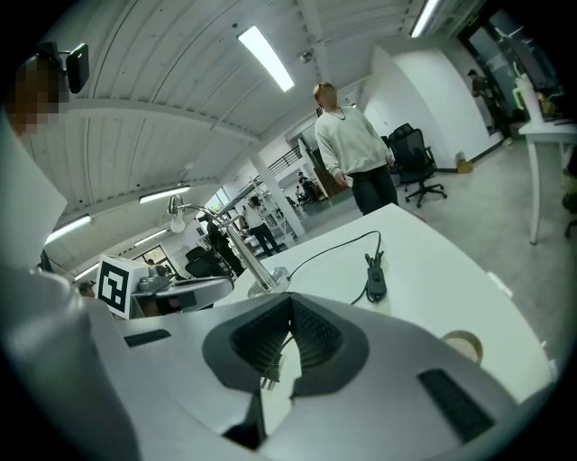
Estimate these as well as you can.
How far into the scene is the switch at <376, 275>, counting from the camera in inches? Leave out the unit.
7.4
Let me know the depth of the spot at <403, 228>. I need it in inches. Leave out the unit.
11.6
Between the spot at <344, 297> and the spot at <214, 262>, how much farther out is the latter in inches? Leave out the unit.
71.6
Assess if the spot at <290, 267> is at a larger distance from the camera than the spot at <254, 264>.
yep
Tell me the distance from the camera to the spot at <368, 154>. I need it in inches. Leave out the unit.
39.6
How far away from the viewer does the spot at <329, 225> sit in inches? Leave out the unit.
120.3
